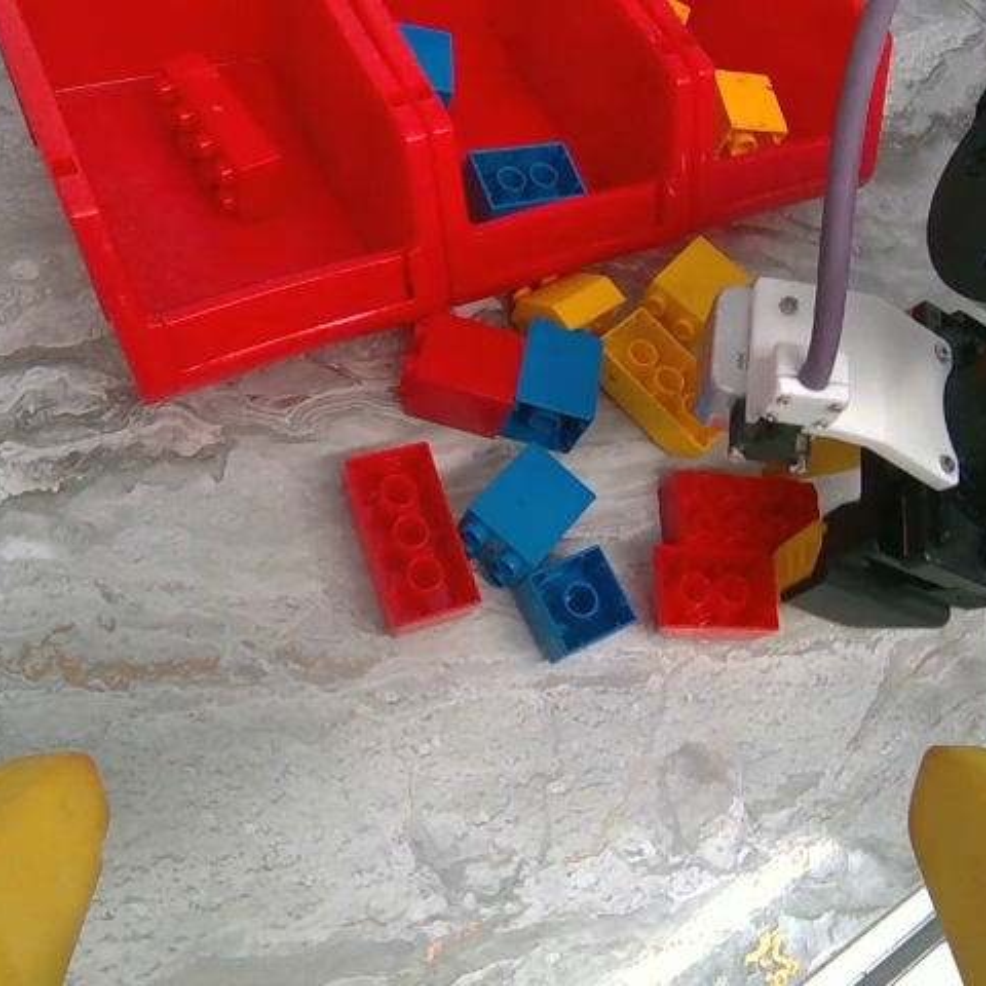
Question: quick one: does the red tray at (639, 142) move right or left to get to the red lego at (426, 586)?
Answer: left

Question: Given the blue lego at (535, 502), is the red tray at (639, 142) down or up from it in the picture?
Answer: up

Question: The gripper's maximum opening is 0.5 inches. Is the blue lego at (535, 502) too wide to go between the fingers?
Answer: yes

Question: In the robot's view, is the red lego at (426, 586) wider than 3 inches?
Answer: no

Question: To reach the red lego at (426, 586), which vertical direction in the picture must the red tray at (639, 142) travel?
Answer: down

